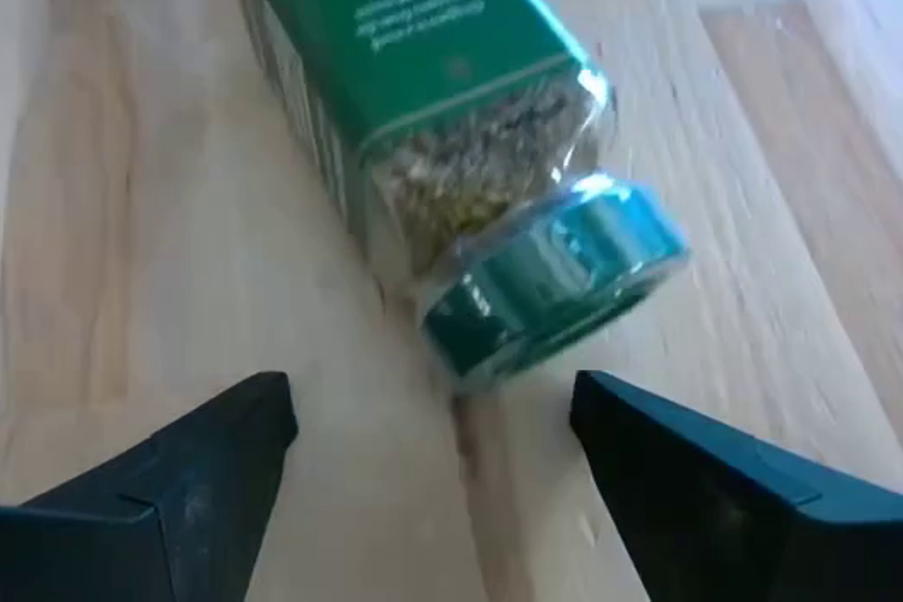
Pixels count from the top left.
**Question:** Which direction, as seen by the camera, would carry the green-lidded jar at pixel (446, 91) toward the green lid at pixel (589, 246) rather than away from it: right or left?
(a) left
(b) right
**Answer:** (b) right

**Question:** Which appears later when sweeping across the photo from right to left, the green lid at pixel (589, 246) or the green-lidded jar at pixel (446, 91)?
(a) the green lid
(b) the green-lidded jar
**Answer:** (b) the green-lidded jar

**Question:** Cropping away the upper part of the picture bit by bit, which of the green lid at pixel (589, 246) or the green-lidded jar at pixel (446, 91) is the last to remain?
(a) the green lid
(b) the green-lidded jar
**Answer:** (a) the green lid

